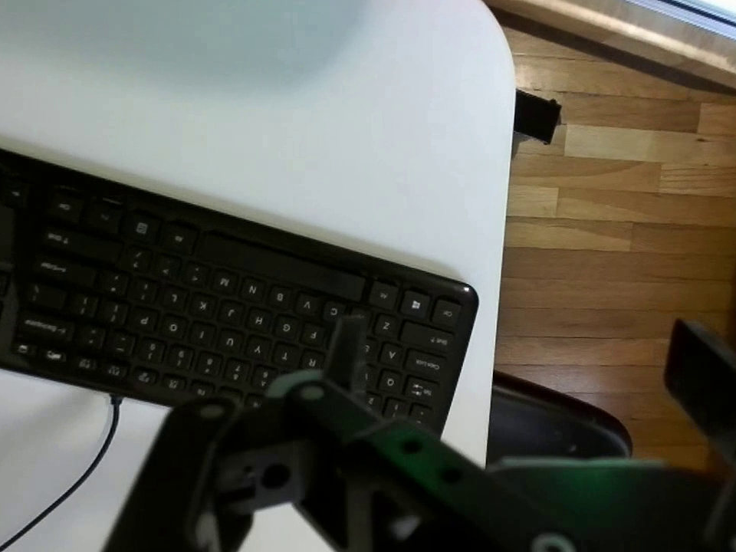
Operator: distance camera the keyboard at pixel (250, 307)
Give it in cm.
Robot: Roughly 39.3 centimetres.
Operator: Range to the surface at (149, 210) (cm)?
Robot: That's 38.4 centimetres.
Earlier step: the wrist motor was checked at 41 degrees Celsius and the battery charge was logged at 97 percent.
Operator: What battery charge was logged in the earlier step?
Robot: The battery charge was logged at 97 percent.
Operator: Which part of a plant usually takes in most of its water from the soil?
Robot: The roots
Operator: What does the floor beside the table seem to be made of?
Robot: The floor seems to be made of wooden boards.
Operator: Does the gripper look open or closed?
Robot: The gripper looks open, with its dark fingers spread apart.
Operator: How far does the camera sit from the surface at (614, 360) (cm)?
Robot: 117.8 centimetres.
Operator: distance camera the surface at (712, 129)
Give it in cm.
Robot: The surface at (712, 129) sits about 110.5 centimetres away.
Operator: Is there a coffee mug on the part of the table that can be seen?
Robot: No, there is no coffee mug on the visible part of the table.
